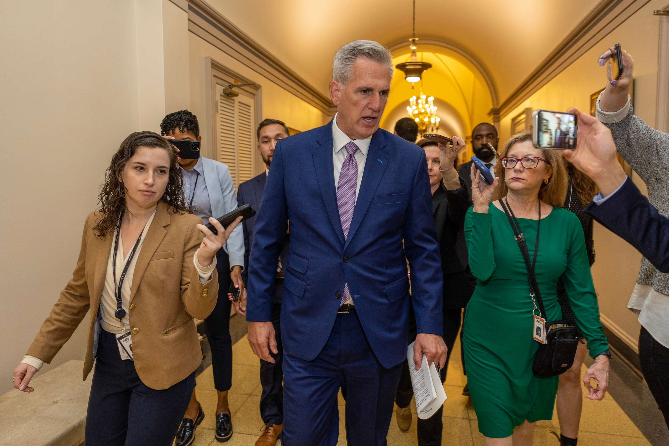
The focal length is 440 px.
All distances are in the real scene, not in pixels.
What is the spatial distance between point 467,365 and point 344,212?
39.8 inches

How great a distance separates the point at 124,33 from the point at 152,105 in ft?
2.07

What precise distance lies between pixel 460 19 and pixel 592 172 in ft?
30.9

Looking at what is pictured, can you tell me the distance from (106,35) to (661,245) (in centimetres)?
406

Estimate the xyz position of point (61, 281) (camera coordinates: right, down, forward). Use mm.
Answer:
(-1974, 423, 3205)

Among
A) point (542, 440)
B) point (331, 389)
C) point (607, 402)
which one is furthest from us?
point (607, 402)

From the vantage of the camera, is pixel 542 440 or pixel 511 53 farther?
pixel 511 53

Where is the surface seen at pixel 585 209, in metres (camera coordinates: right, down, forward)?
(0.63, -0.03, 1.11)

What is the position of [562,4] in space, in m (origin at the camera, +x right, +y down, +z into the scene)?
(3.07, -2.94, 5.95)

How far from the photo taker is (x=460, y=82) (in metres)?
17.0

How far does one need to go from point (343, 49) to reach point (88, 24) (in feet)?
8.77

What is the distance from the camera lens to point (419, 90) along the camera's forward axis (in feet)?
66.1

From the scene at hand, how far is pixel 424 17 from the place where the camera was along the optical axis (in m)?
9.80

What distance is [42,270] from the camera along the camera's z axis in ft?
9.95

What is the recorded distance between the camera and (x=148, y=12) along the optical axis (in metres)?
4.00

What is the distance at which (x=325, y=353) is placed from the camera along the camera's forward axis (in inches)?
69.1

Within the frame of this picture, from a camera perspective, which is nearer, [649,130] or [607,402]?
[649,130]

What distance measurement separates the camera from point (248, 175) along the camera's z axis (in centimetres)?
645

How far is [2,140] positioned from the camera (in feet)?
8.82

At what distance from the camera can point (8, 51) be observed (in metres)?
2.72

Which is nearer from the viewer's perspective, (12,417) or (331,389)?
(331,389)

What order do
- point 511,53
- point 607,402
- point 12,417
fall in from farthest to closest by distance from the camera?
point 511,53 → point 607,402 → point 12,417

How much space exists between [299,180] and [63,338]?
1164mm
